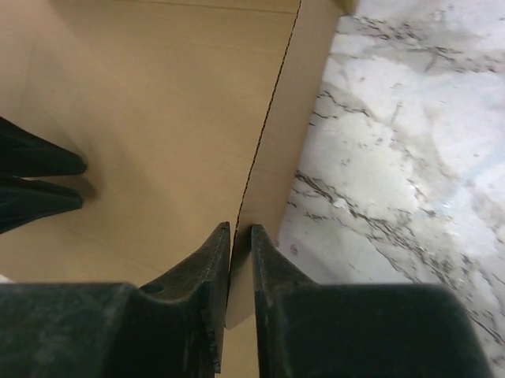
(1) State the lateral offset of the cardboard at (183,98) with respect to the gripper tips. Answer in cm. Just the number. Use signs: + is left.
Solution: 4.2
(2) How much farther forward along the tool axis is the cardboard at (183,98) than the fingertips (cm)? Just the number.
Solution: 10.1
